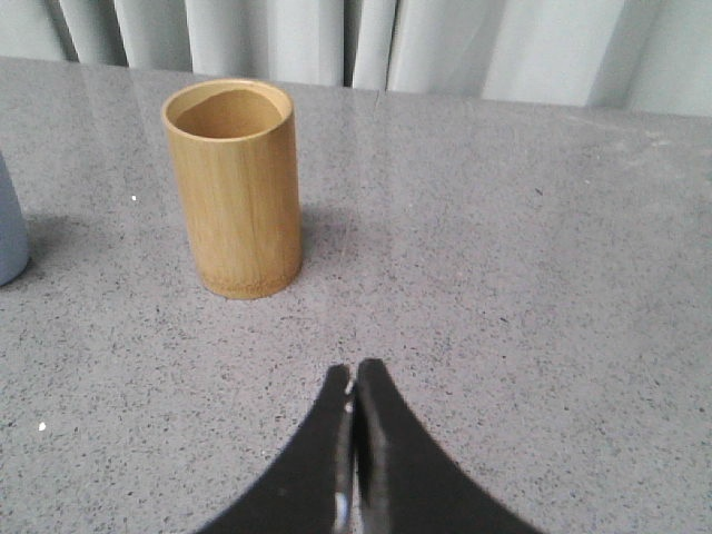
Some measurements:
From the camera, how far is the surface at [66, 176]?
The surface at [66, 176] sits about 0.493 m away.
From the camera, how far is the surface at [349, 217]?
The surface at [349, 217] sits about 0.464 m away.
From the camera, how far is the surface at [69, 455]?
The surface at [69, 455] sits about 0.296 m away.
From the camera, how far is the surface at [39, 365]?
The surface at [39, 365] sits about 0.339 m away.
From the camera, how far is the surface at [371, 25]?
The surface at [371, 25] sits about 0.617 m away.
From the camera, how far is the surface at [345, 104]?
The surface at [345, 104] sits about 0.620 m away.
